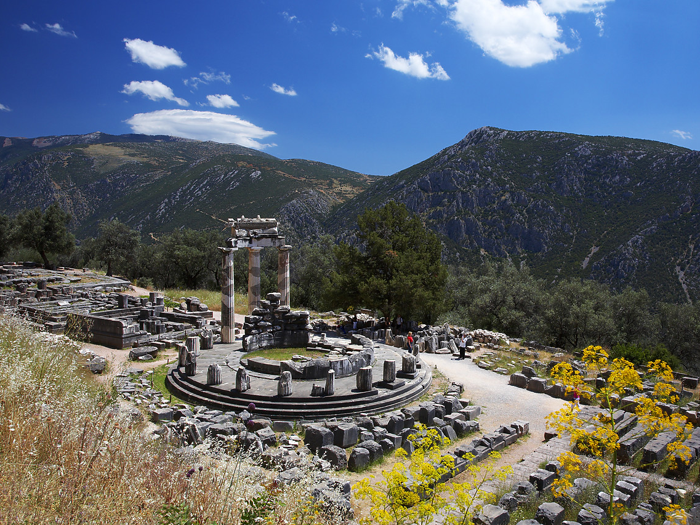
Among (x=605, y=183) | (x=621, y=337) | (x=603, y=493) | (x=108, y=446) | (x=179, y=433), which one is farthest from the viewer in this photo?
(x=605, y=183)

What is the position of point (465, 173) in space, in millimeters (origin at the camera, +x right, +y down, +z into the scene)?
(20798, -16067, 75968)

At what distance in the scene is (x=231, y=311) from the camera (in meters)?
22.4

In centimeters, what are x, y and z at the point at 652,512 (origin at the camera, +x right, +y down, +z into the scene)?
(565, 467, 773)

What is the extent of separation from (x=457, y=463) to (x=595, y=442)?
5.05m

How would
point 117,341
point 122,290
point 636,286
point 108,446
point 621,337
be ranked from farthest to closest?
1. point 636,286
2. point 122,290
3. point 621,337
4. point 117,341
5. point 108,446

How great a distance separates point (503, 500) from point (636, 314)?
90.0ft

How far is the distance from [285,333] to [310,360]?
14.7 feet

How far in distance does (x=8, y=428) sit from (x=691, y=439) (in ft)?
49.1

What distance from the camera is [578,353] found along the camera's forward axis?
23.5 metres

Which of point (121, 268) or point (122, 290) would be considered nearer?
point (122, 290)

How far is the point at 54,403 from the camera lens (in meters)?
6.76

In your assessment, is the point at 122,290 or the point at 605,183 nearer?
the point at 122,290

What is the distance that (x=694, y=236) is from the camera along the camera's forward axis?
52.0 metres

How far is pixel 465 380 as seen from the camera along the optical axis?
63.7ft

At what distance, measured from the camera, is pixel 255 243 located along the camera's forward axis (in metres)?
26.1

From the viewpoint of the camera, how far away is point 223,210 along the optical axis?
256 feet

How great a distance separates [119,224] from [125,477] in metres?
51.2

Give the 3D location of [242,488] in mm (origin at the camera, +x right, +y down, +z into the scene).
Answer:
(-1482, 3133, 5955)

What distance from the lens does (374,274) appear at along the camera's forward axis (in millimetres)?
27521

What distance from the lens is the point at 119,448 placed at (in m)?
5.67

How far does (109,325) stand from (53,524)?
20.4m

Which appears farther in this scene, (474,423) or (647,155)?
(647,155)
